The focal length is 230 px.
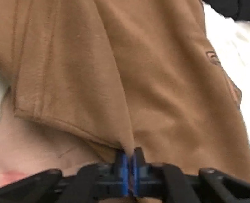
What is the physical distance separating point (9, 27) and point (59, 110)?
0.212ft

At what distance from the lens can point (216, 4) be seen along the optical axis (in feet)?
1.126

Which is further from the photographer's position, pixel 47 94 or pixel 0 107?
pixel 0 107

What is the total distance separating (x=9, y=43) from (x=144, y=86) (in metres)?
0.096

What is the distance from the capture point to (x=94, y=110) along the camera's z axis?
0.143m

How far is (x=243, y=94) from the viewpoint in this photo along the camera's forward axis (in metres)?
0.376

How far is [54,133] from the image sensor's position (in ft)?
0.674

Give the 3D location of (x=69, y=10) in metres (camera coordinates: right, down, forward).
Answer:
(-0.036, -0.059, 0.140)

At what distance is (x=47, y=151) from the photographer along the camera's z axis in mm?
203

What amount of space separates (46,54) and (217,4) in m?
0.319

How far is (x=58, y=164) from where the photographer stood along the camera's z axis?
20.4cm

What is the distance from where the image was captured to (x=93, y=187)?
86mm

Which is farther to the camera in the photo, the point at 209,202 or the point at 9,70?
the point at 9,70

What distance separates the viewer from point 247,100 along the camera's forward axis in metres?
0.381

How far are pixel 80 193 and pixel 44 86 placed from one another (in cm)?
8.1

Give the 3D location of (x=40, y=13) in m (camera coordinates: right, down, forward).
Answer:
(-0.054, -0.057, 0.137)

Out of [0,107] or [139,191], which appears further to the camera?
[0,107]
